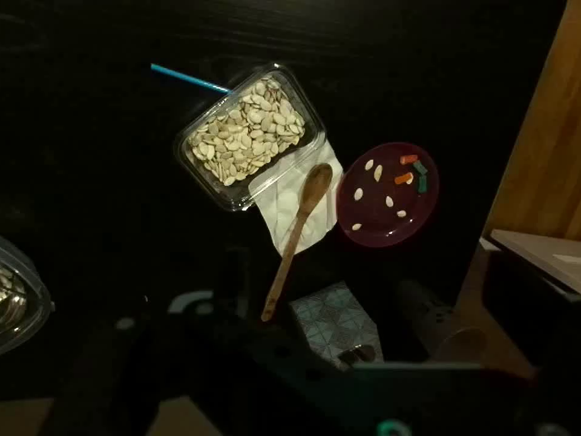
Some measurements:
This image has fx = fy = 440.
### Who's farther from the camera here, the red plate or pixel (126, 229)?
The red plate.

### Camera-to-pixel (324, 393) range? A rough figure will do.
8 cm.

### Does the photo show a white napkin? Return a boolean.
True

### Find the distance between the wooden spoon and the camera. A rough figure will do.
71 cm.

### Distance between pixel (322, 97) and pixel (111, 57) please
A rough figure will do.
29 cm.

